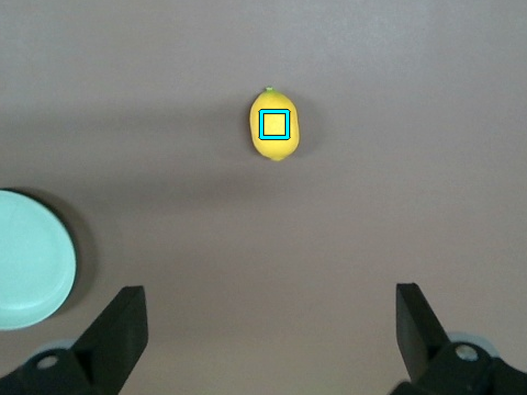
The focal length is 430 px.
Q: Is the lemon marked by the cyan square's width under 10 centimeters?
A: Yep.
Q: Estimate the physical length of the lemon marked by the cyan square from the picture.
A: 9.4 centimeters.
